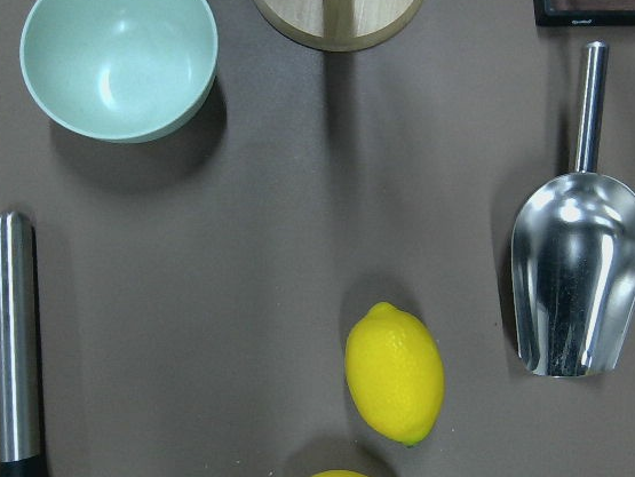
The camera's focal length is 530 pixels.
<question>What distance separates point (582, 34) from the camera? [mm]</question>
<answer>427</answer>
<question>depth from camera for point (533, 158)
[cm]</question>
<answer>41.1</answer>
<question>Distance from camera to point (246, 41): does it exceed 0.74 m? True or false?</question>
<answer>false</answer>
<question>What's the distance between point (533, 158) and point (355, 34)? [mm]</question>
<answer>171</answer>
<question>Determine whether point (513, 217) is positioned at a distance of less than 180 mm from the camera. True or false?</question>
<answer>false</answer>
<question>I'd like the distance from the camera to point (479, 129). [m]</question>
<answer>0.415</answer>
